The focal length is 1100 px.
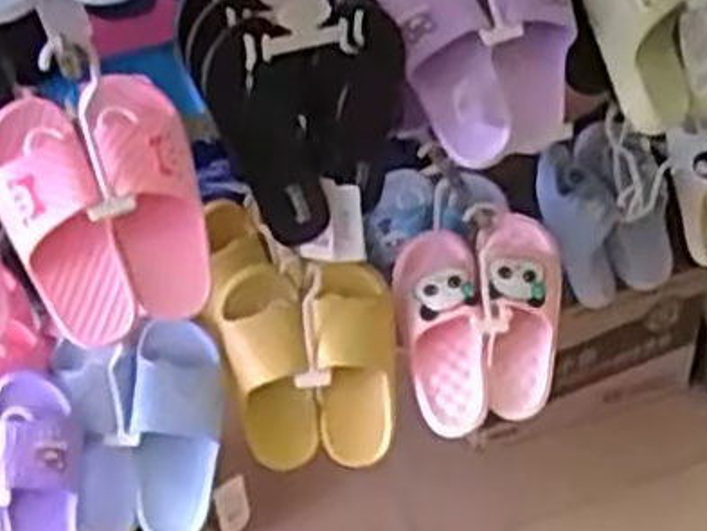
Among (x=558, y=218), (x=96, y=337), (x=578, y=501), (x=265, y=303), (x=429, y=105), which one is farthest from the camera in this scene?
(x=578, y=501)

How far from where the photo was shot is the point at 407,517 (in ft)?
5.556

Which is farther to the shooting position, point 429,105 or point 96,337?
point 429,105

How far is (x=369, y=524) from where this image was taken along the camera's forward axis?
1.691 m

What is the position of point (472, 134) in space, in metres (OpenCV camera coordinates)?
(0.116, -0.129, 1.098)

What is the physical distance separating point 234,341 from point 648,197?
56.6 centimetres

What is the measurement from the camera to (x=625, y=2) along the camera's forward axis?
3.841 feet

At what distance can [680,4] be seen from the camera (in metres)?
1.157

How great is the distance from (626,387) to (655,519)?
0.726ft

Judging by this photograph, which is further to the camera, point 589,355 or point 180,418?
point 589,355

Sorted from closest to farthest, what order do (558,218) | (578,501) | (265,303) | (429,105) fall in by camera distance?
(429,105)
(265,303)
(558,218)
(578,501)

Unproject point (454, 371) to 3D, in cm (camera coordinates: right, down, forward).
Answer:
(11.6, 12.3, 127.8)

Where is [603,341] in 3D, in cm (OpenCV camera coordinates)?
(39.0, 11.9, 174.6)

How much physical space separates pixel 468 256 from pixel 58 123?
0.526 metres

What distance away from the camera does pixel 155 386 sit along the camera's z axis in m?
1.209

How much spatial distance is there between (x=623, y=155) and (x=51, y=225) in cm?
76.8

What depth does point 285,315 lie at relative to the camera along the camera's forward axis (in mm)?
1259

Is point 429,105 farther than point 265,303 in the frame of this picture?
No

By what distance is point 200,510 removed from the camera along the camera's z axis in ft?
3.928

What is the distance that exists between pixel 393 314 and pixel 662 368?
2.345 feet

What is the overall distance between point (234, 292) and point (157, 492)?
243mm

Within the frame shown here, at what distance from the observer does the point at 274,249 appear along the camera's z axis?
124.1cm

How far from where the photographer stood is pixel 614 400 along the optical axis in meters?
1.790
